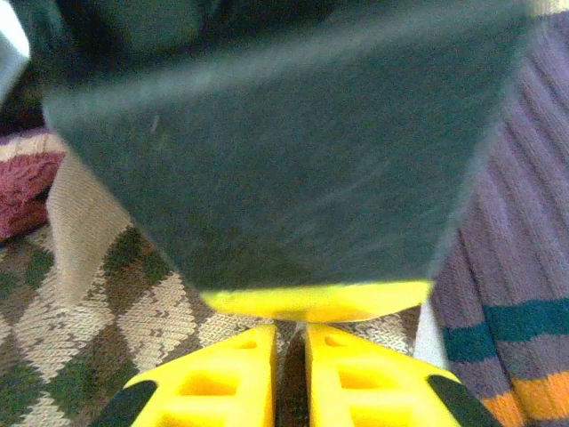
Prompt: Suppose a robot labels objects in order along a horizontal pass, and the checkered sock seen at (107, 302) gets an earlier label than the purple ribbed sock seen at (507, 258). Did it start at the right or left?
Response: Left

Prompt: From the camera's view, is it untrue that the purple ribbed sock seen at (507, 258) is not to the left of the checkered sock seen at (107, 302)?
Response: No

